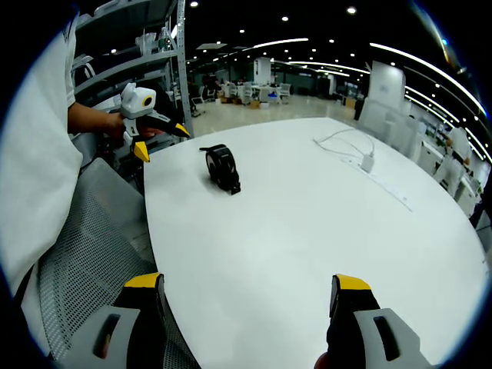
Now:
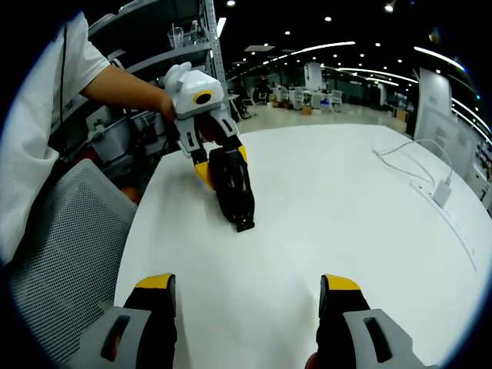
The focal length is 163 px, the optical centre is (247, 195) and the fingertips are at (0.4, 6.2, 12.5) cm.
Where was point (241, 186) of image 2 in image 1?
[231, 168]
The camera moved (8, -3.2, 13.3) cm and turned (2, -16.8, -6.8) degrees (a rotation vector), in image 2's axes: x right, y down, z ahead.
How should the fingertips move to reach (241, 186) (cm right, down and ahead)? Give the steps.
Match in image 1: (231, 168)
Lens distortion: small
Without the rotation = (231, 168) rotated by (-2, 16.8, 6.8) degrees = (282, 175)
Disparity in x = 282 - 241 = 41 px
Pixels from centre = 282 - 247 = 35 px
Depth = (focal length * move right - pixels from centre * move ahead) / disparity = (163 * 8 - 35 * 13.3) / 41 = (1304 - 465.5) / 41 = 838.5 / 41 = 20.5 cm
Right of the camera = (x - centre x) * depth / focal length = (241 - 247) * 20.5 / 163 = -0.8 cm
Down from the camera = (y - centre y) * depth / focal length = (186 - 195) * 20.5 / 163 = -1.1 cm
From the fingertips = (right, down, depth) - fingertips = (-0.8, -1.1, 20.5) - (0.4, 6.2, 12.5) = (-1.2, -7.3, 8.0) cm
Between the fingers? no
